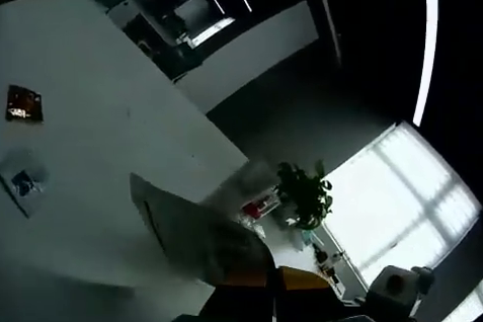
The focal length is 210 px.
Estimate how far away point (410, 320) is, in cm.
18.6
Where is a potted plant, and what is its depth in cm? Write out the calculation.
Location: (301, 190)
Edge pixels: (303, 171), (304, 229)
Apparent size = sqrt((304 - 303)**2 + (229 - 171)**2) = 58 px
Real size ~ 31.3 cm
Distance = focal length * real size / apparent size = 210 * 31.3 / 58 = 113.3 cm
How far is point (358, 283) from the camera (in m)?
1.92
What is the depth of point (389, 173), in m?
2.37
